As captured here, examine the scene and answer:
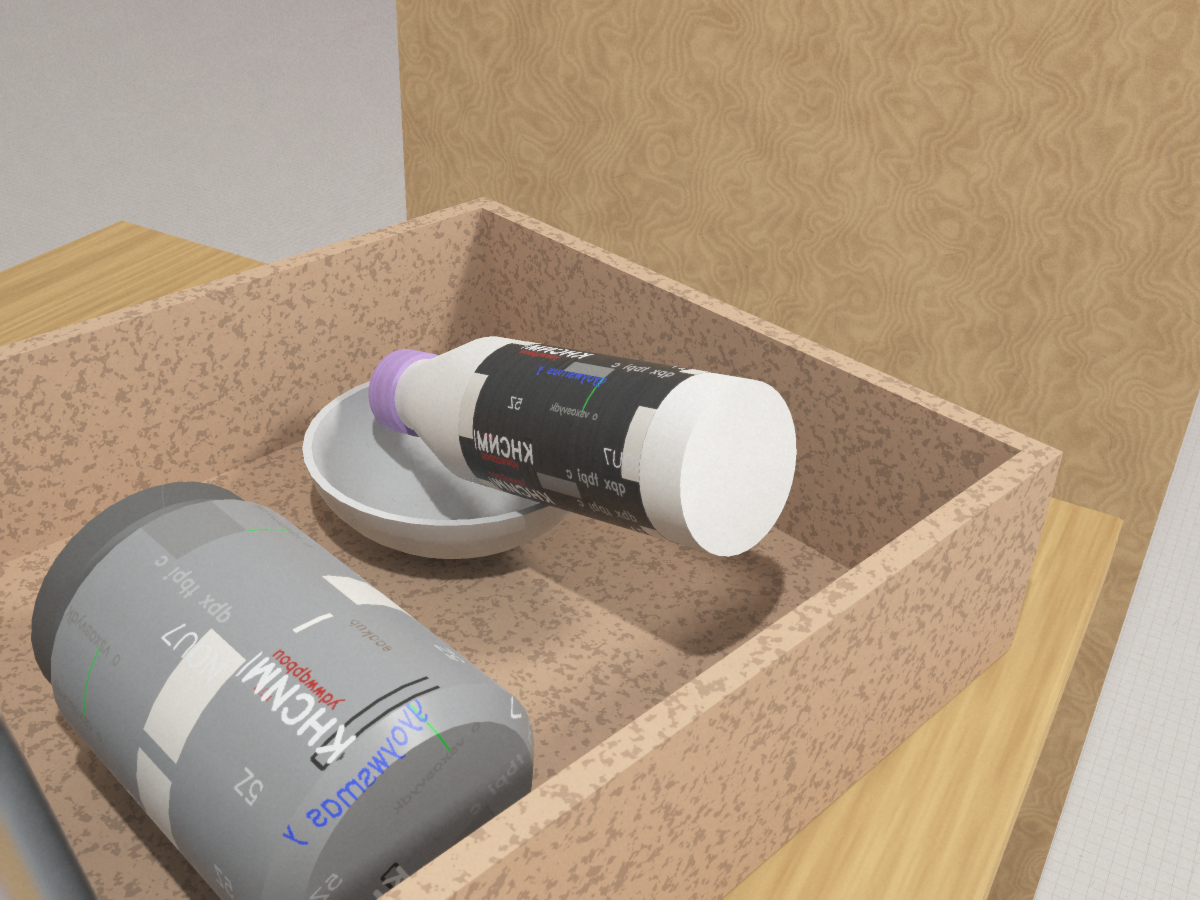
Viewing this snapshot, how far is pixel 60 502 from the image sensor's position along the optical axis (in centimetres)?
43.6

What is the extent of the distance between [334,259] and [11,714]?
19.4 centimetres

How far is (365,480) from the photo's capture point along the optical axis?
1.522 ft

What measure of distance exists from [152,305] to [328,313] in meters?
0.07

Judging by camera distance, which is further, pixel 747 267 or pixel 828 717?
pixel 747 267

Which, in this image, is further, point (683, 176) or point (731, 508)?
point (683, 176)

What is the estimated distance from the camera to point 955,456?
15.47 inches

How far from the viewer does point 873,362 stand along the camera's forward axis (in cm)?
80.0

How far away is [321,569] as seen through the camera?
0.32m

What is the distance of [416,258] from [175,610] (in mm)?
234

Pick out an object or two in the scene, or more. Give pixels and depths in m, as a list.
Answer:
- jar [270, 699]: 0.277 m

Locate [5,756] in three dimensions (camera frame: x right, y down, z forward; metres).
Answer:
(-0.125, 0.065, 0.271)

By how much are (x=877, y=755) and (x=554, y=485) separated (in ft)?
0.40

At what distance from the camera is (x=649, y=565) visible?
441 mm

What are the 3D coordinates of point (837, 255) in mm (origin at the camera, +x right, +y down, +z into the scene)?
(144, -118, 779)

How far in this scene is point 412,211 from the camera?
92.9cm

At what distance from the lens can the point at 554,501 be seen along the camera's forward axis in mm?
387

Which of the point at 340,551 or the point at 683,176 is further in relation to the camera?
the point at 683,176
